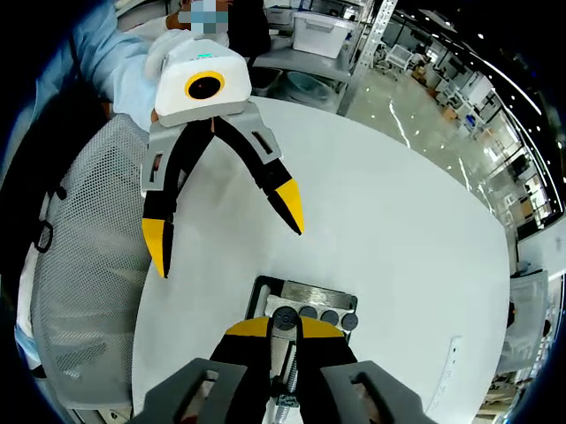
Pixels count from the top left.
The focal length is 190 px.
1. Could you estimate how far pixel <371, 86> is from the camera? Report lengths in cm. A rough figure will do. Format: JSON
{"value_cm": 204}
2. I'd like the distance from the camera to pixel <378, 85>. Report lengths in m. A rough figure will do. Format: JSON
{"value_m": 2.12}
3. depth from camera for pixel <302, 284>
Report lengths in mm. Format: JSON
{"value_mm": 187}
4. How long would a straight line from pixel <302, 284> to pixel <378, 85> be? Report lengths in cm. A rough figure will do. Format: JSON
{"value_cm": 338}
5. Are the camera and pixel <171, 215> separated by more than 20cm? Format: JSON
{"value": false}
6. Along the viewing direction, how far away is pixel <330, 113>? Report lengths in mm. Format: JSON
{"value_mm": 368}
